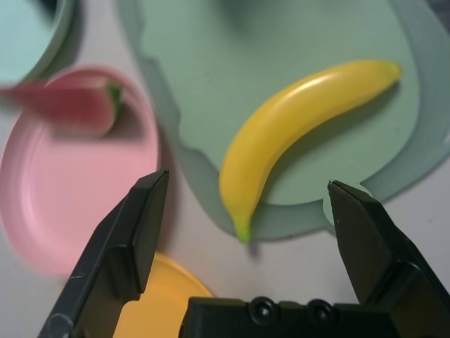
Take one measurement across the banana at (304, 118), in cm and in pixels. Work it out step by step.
Real size ≈ 14.3 cm
Opposite edges: (225, 205), (358, 61)
Size in the image = √((358 - 225)² + (205 - 61)²) = 196 px
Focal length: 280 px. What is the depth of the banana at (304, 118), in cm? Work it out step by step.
Depth = focal length × real size / size in the image = 280 × 14.3 / 196 = 20.4 cm
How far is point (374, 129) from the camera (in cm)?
20.4
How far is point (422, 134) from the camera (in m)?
0.19
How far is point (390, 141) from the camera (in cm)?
19.9
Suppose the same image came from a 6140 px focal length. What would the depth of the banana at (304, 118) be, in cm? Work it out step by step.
Depth = focal length × real size / size in the image = 6140 × 14.3 / 196 = 448.0 cm
